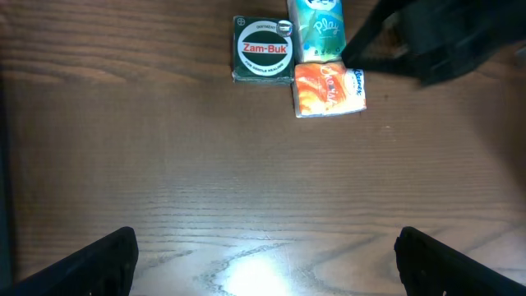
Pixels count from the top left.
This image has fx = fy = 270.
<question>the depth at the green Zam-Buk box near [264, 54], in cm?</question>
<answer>~27.0 centimetres</answer>
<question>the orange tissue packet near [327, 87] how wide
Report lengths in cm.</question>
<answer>~7.3 centimetres</answer>
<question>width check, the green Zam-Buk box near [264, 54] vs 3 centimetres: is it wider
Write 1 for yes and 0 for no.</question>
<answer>1</answer>
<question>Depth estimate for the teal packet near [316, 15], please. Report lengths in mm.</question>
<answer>~267 millimetres</answer>
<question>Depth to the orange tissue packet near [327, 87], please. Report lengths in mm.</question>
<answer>~273 millimetres</answer>
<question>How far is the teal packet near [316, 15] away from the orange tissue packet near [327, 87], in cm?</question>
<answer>~7.3 centimetres</answer>
